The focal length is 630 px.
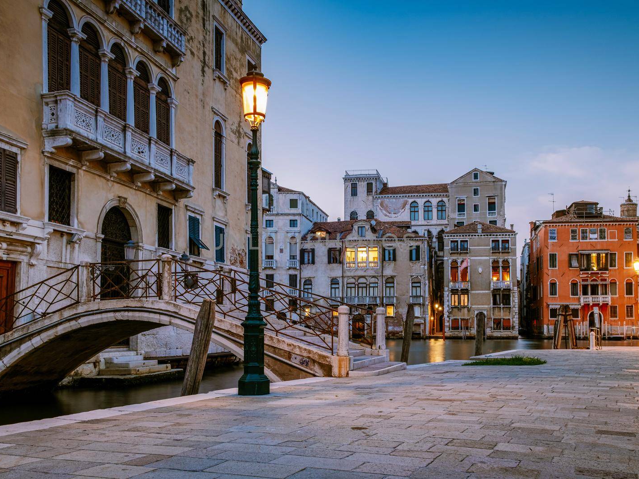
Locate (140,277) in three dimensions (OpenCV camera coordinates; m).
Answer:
(-4.11, 0.88, 14.40)

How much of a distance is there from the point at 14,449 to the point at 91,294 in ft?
34.3

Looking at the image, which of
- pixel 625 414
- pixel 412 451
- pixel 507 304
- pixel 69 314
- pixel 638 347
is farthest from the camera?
pixel 507 304

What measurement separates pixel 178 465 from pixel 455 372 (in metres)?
9.69

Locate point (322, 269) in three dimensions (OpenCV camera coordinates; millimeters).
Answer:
(252, 2793, 59415)

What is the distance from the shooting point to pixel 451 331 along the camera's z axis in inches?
2353

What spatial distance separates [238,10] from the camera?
25769 mm

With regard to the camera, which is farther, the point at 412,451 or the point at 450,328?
the point at 450,328

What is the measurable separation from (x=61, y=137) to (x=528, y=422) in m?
12.4

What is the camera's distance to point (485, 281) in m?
59.5

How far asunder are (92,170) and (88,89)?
85.1 inches

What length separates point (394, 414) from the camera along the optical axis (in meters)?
6.67

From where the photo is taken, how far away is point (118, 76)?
701 inches

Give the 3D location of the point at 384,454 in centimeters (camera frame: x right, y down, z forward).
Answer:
(47, 158, 463)

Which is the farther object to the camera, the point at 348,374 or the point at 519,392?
the point at 348,374

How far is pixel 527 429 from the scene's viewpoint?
5769 millimetres

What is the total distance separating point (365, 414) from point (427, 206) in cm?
6069

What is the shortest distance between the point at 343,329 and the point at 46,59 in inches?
377

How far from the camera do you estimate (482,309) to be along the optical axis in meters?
58.8

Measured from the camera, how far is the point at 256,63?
28198mm

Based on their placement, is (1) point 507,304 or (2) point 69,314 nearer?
(2) point 69,314

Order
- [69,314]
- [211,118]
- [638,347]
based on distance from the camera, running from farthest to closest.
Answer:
[638,347], [211,118], [69,314]

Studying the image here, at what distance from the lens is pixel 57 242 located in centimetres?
1506
